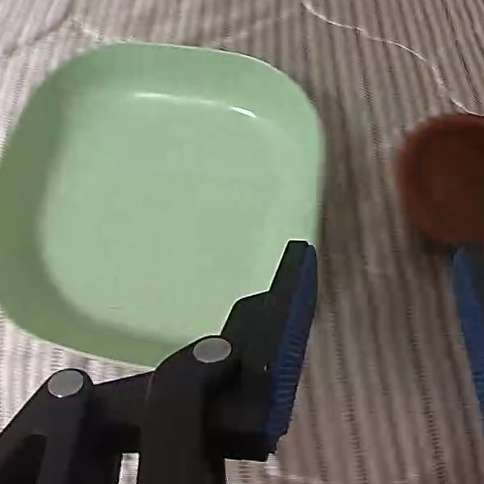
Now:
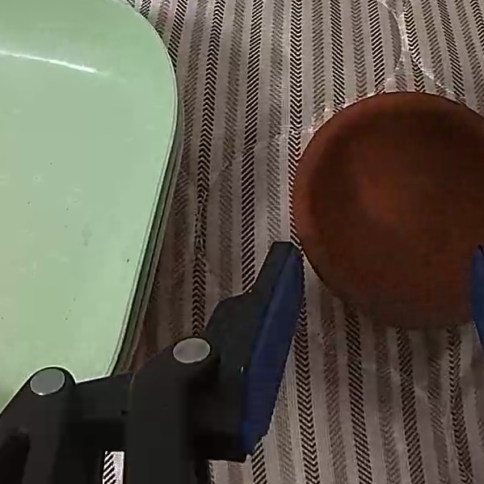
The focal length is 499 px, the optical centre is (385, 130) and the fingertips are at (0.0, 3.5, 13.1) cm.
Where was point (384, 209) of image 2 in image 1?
[443, 197]
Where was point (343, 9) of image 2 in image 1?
[393, 63]
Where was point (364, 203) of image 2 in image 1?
[431, 193]
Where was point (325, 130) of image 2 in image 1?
[399, 145]
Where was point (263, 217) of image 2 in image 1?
[365, 208]
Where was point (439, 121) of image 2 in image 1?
[476, 133]
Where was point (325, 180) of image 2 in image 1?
[406, 179]
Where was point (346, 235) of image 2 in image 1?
[421, 216]
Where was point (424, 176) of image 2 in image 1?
[470, 168]
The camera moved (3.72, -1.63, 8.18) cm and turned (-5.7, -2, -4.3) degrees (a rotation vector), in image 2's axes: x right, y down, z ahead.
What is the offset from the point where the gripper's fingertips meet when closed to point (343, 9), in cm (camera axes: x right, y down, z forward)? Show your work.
Match in image 1: (393, 63)
Lens distortion: small
With the camera's turn undone = (393, 63) rotated by (5.7, 2, 4.3) degrees = (418, 13)
Shift in x = 418 - 343 = 75 px
Pixels from centre = 418 - 385 = 33 px
Depth = (focal length · move right - pixels from centre · move ahead) / shift = (499 · 3.72 - 33 · 8.18) / 75 = (1856.28 - 269.94) / 75 = 1586.34 / 75 = 21.2 cm
Right of the camera ≈ -1.8 cm
Down from the camera ≈ -5.3 cm
Offset = (right, down, depth) - fingertips = (-1.8, -5.3, 21.2) - (0.0, 3.5, 13.1) = (-1.8, -8.8, 8.1) cm
Would the fingertips close on that exact spot? no
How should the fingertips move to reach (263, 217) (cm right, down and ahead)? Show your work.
Match in image 1: (365, 208)
Lens distortion: small
With the camera's turn undone = (365, 208) rotated by (5.7, 2, 4.3) degrees = (379, 157)
Shift in x = 379 - 263 = 116 px
Pixels from centre = 379 - 385 = -6 px
Depth = (focal length · move right - pixels from centre · move ahead) / shift = (499 · 3.72 - (-6) · 8.18) / 116 = (1856.28 - (-49.08)) / 116 = 1905.36 / 116 = 16.4 cm
Right of the camera = (x - centre x) · depth / focal length = (263 - 385) · 16.4 / 499 = -4.0 cm
Down from the camera = (y - centre y) · depth / focal length = (217 - 130) · 16.4 / 499 = 2.9 cm
Offset = (right, down, depth) - fingertips = (-4.0, 2.9, 16.4) - (0.0, 3.5, 13.1) = (-4.0, -0.6, 3.3) cm
Would the fingertips close on that exact spot? no
